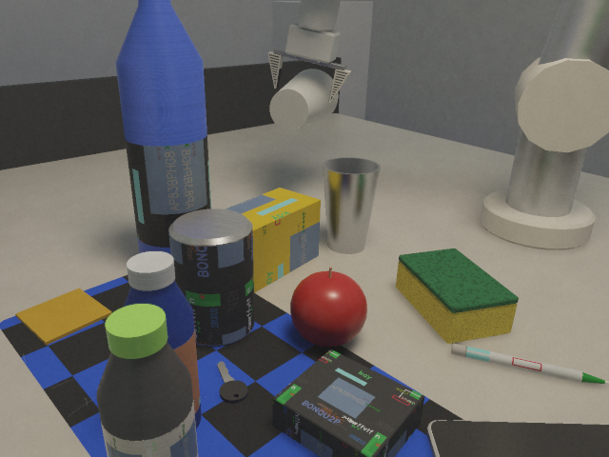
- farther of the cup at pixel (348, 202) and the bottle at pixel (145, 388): the cup
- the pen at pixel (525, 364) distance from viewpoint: 44 centimeters
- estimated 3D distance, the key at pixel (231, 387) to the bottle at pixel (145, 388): 17 centimeters
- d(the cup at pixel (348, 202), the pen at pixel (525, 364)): 26 centimeters
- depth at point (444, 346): 47 centimeters
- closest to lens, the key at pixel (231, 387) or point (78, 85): the key at pixel (231, 387)
